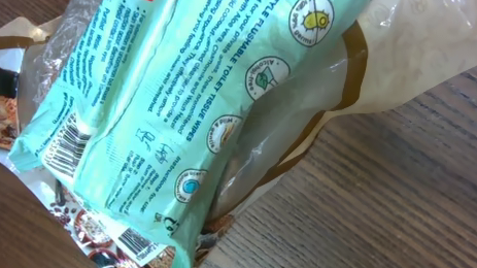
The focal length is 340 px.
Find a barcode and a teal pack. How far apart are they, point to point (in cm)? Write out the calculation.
Barcode: at (69, 143), depth ≈ 11.6 cm
Teal pack: at (179, 57), depth ≈ 9.8 cm
Gap across the image ≈ 4.8 cm
Depth gap = 11.6 − 9.8 = 1.8 cm
Distance = √(gap across the image² + depth gap²) = √(4.8² + 1.8²) = 5.1 cm
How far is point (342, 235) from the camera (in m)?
0.147
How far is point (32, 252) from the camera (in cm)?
21.6
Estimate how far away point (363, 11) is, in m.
0.100
